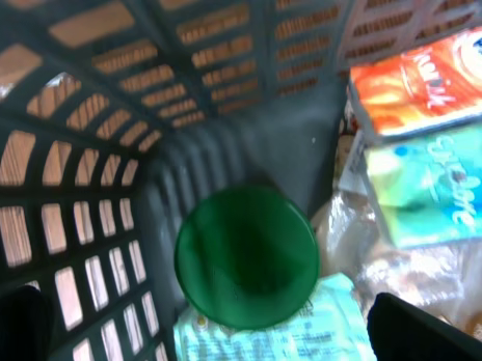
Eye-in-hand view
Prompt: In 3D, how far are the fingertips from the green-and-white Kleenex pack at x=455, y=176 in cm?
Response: 13.6 centimetres

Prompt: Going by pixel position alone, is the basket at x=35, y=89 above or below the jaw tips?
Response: above

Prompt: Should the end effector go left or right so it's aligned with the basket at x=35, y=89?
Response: left

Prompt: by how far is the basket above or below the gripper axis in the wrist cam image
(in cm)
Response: up: 5.0 centimetres

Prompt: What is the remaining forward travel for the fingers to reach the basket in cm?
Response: 5.6 centimetres

